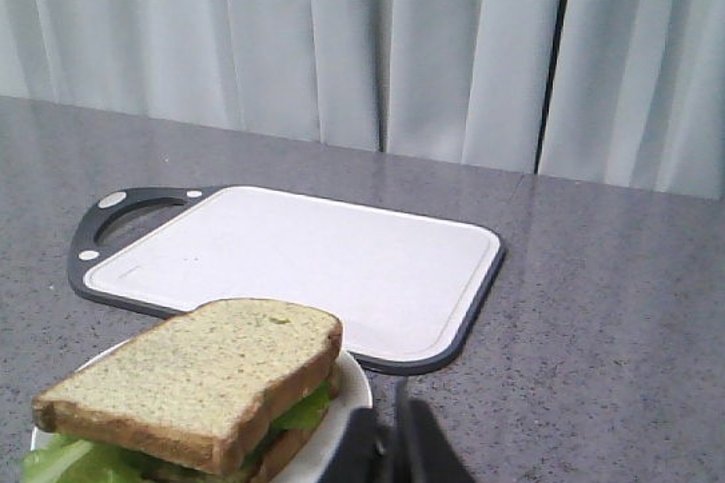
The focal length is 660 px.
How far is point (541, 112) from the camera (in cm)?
75.5
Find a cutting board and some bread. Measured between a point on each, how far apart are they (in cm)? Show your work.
Cutting board: at (405, 278), depth ≈ 54.2 cm
Bread: at (239, 358), depth ≈ 34.2 cm
Gap across the image ≈ 10.3 cm
Depth gap = 54.2 − 34.2 = 20.0 cm
Distance = √(gap across the image² + depth gap²) = √(10.3² + 20.0²) = 22.5 cm
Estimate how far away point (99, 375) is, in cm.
33.4
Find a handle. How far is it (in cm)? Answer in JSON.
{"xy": [87, 251], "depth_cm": 56.6}
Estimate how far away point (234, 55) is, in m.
0.845
